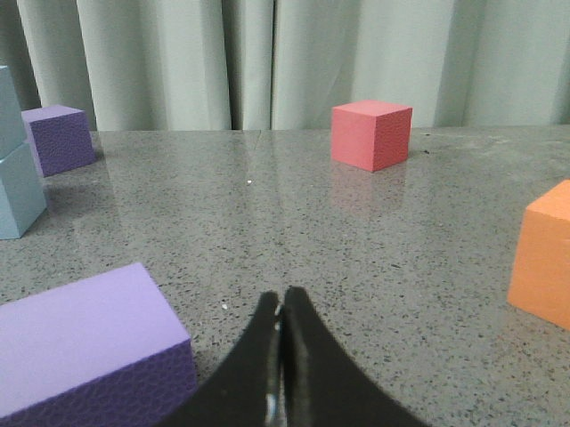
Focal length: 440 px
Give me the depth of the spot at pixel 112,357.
144 millimeters
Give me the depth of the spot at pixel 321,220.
364 millimeters
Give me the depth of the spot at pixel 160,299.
171 millimeters
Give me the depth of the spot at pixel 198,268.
302 millimeters
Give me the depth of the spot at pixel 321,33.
589 millimeters
